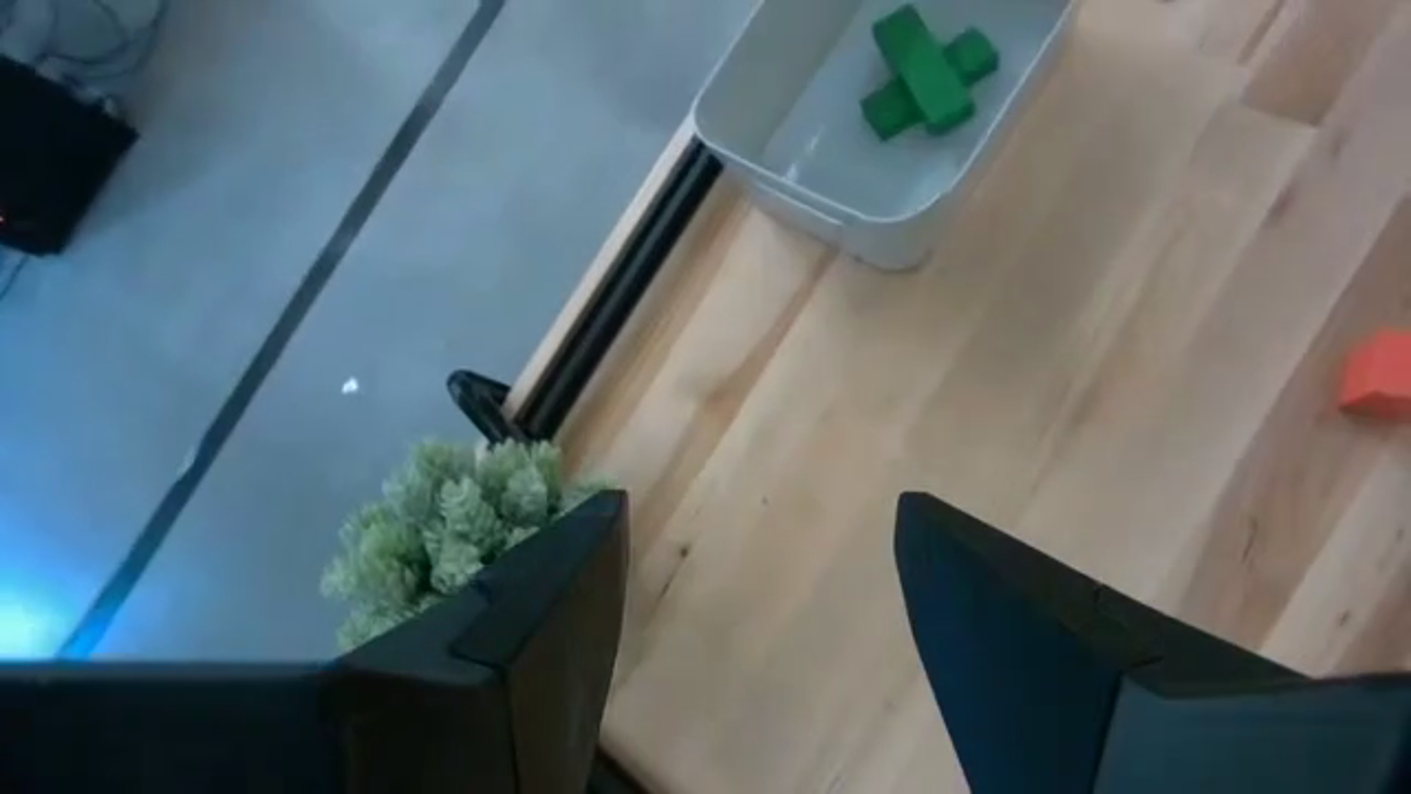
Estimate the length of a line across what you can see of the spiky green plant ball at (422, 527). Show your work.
Real span ≈ 13.6 cm
Edges: (328, 594), (543, 443)
Apparent span = sqrt((543 - 328)^2 + (594 - 443)^2) = 263 px
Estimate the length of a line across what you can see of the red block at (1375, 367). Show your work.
Real span ≈ 3.7 cm
Edges: (1375, 334), (1375, 417)
Apparent span = 417 - 334 = 83 px
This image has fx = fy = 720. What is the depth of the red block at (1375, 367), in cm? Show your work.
Depth = focal length * real span / apparent span = 720 * 3.7 / 83 = 32.1 cm
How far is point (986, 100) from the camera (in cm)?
39.9
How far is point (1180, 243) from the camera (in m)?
0.356
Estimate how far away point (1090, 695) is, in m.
0.064
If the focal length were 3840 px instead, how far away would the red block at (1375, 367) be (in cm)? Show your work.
Depth = focal length * real span / apparent span = 3840 * 3.7 / 83 = 171.2 cm
